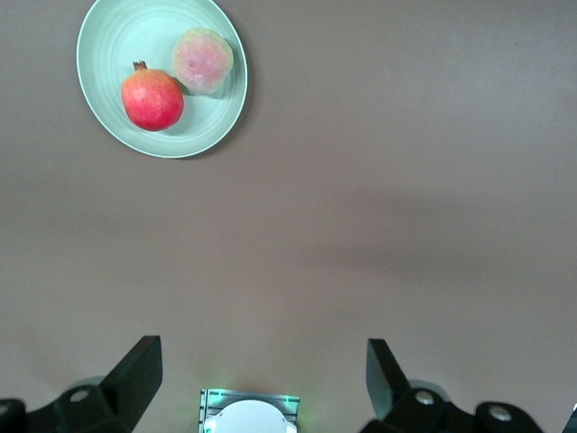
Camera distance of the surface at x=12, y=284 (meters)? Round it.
0.59m
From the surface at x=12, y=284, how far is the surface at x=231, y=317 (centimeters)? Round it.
38cm
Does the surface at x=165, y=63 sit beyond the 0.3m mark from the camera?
yes
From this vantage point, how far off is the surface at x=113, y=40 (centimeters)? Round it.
47cm
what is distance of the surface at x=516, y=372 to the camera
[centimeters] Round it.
66cm
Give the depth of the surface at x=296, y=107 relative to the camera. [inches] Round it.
20in
